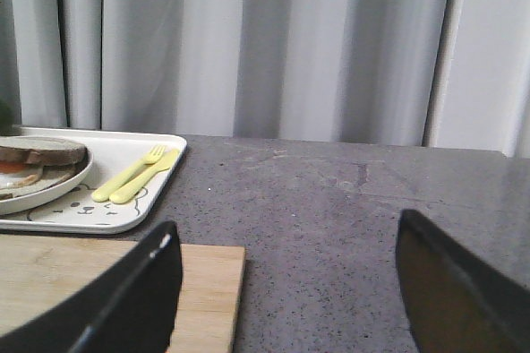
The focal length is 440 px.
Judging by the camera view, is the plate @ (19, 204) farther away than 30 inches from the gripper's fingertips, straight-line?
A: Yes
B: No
B
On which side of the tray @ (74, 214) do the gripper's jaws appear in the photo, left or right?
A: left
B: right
B
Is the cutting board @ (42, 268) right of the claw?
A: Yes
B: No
B
